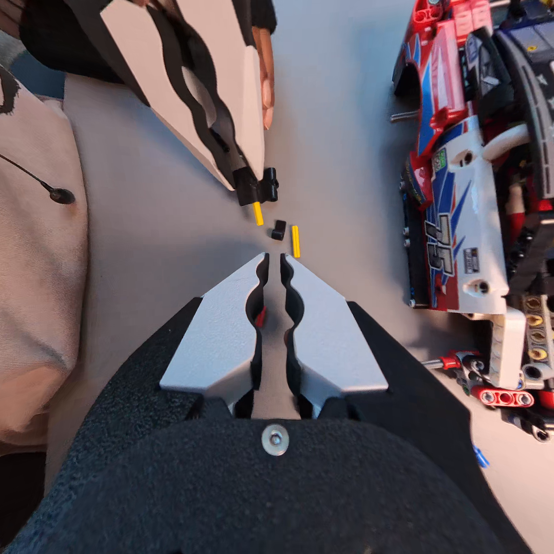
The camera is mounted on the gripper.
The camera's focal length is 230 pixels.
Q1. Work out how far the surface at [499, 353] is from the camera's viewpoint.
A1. 11.4 cm

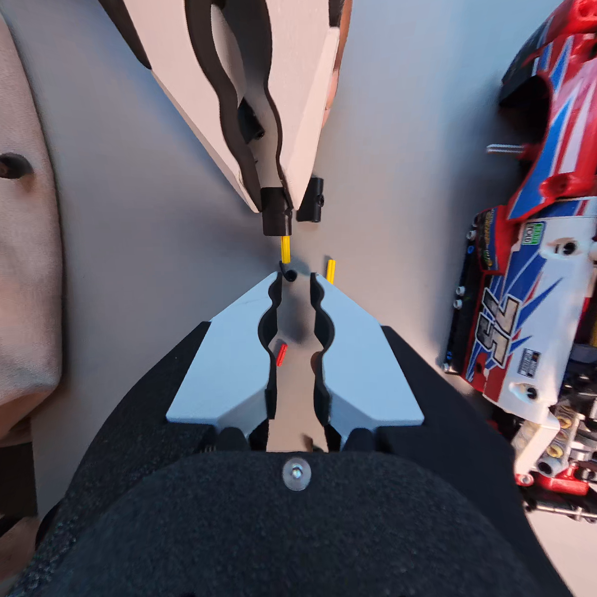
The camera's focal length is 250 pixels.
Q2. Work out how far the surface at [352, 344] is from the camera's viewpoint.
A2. 8.6 cm

